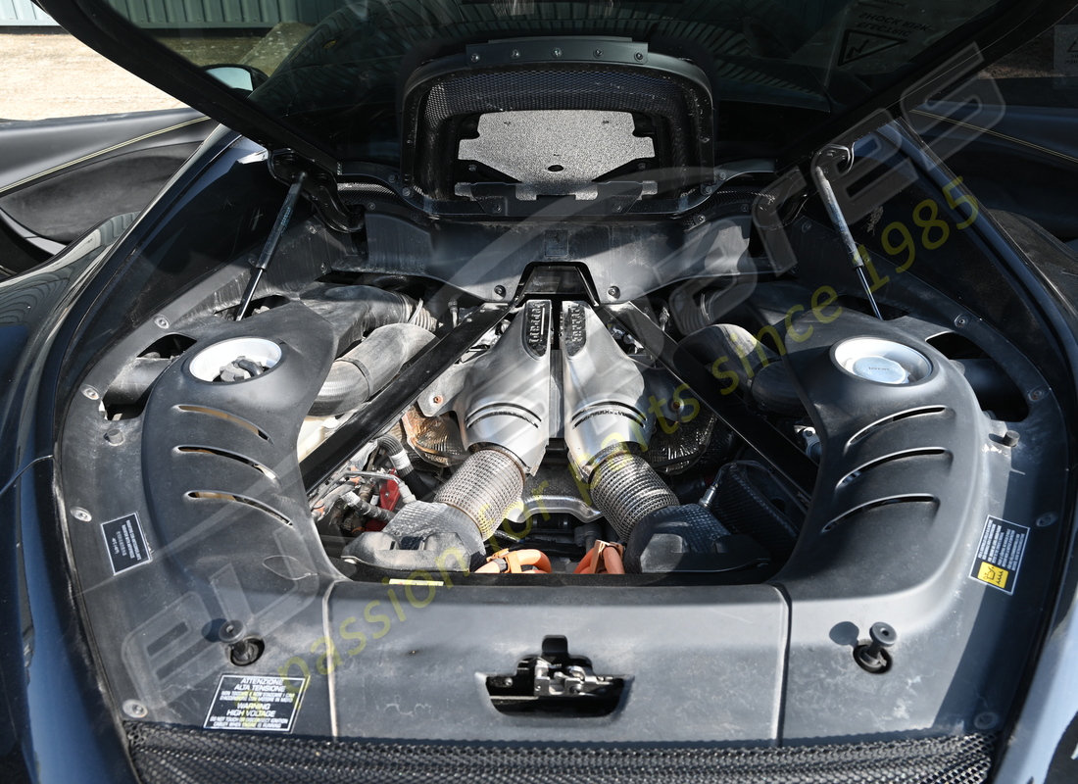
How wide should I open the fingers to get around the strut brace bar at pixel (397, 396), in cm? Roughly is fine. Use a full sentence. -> Width-wise, the strut brace bar at pixel (397, 396) comes in at 4 centimetres.
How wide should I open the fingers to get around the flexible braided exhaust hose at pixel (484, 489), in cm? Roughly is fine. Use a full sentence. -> Width-wise, the flexible braided exhaust hose at pixel (484, 489) comes in at 9 centimetres.
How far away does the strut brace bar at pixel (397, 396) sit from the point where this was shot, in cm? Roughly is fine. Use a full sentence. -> Seen from the camera, the strut brace bar at pixel (397, 396) lies at a depth of 152 centimetres.
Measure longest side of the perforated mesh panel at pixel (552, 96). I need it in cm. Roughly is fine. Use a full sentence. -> The length of the perforated mesh panel at pixel (552, 96) is about 40 centimetres.
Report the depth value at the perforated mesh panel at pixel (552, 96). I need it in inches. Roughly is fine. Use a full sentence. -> Along the camera's viewing axis, the perforated mesh panel at pixel (552, 96) is 57 inches out.
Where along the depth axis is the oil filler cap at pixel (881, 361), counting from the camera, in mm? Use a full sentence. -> The distance between the lens and the oil filler cap at pixel (881, 361) is 1405 millimetres.
